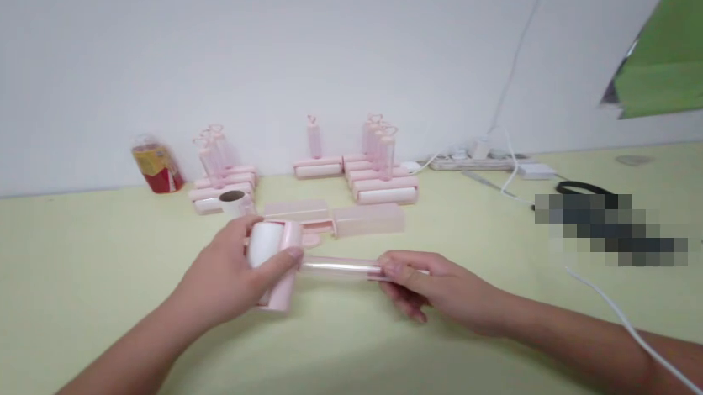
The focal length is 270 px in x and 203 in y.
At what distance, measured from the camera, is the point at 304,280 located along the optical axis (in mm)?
350

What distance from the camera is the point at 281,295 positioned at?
266 millimetres

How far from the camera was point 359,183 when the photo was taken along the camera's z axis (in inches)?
20.08

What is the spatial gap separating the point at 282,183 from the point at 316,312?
63.8 centimetres

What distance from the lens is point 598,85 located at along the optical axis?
0.671 meters

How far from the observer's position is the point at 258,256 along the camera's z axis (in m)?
0.279

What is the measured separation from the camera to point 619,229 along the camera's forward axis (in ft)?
2.040

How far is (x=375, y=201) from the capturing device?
1.675 ft

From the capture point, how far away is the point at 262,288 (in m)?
0.240

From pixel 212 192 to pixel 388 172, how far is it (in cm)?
33.7

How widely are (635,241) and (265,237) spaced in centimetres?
70.2

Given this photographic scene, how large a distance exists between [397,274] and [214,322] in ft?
0.535

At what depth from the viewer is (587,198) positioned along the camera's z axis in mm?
667

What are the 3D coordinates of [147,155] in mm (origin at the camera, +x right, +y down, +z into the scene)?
(-440, -121, 526)

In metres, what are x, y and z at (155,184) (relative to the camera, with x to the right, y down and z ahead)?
(-0.456, -0.039, 0.577)

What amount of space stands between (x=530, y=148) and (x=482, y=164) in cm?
12.6

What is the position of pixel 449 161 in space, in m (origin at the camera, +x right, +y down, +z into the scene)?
(0.225, -0.114, 0.681)
